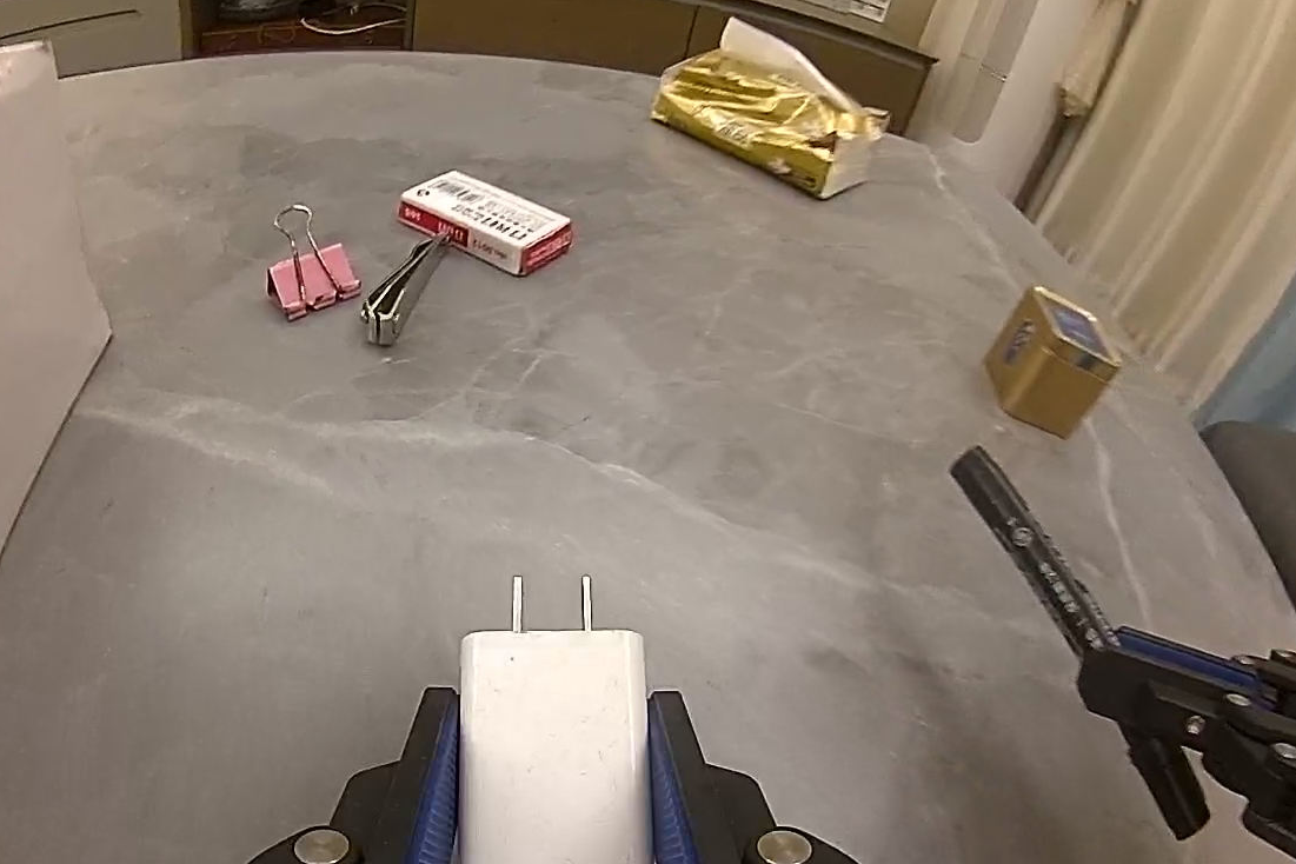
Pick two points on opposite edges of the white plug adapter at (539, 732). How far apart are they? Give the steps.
Real size ~ 2.9 cm
Endpoints: (460, 732), (648, 732)
Size in the image = 648 - 460 = 188 px
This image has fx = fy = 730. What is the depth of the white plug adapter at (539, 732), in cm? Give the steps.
Distance = focal length * real size / size in the image = 730 * 2.9 / 188 = 11.3 cm
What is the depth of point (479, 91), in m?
0.427
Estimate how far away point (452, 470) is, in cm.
22.1
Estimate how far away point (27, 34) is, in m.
1.010
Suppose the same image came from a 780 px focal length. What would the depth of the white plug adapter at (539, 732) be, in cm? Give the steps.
Distance = focal length * real size / size in the image = 780 * 2.9 / 188 = 12.0 cm
